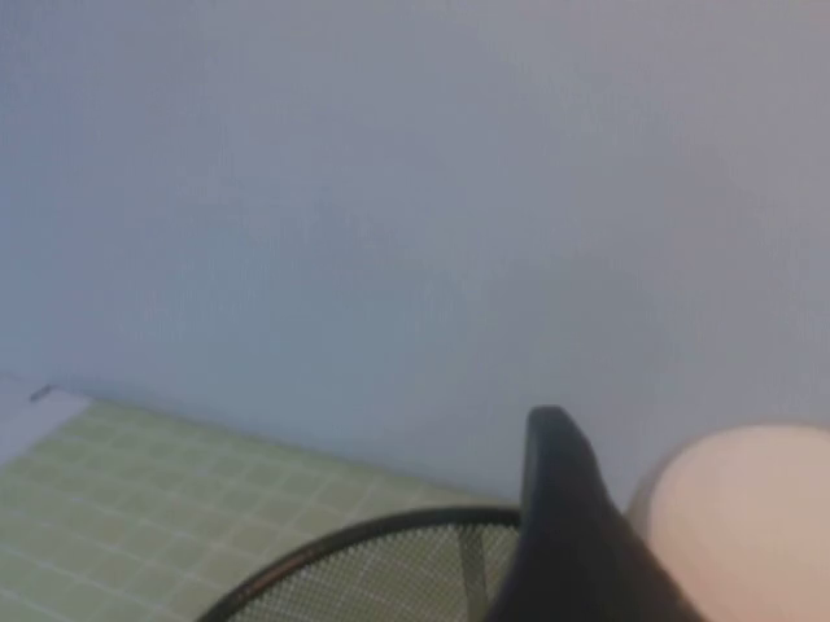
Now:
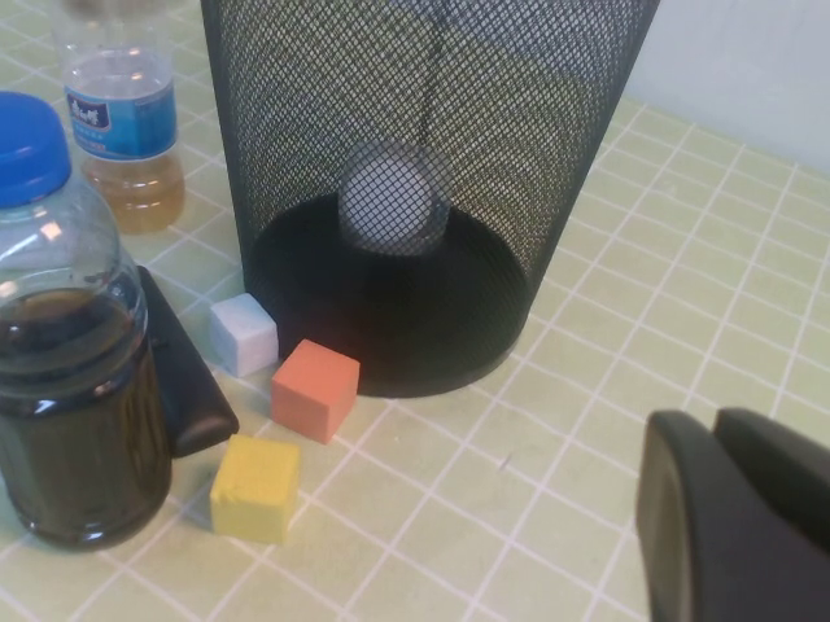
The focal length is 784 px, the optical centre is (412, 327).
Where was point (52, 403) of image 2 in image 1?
out of view
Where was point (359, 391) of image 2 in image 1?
out of view
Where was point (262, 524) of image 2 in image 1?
out of view
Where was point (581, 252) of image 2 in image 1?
out of view
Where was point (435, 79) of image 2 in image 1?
out of view
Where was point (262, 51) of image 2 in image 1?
out of view
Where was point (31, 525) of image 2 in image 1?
out of view
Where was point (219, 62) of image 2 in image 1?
out of view
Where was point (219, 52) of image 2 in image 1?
out of view
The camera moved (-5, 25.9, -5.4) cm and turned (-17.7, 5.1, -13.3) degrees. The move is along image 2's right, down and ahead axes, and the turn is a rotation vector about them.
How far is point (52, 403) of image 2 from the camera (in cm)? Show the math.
Same point in image 1: out of view, so can't triangulate
Depth by eye ≈ 30.0 cm
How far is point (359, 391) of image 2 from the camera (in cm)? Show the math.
Same point in image 1: out of view, so can't triangulate
Depth by eye ≈ 46.6 cm
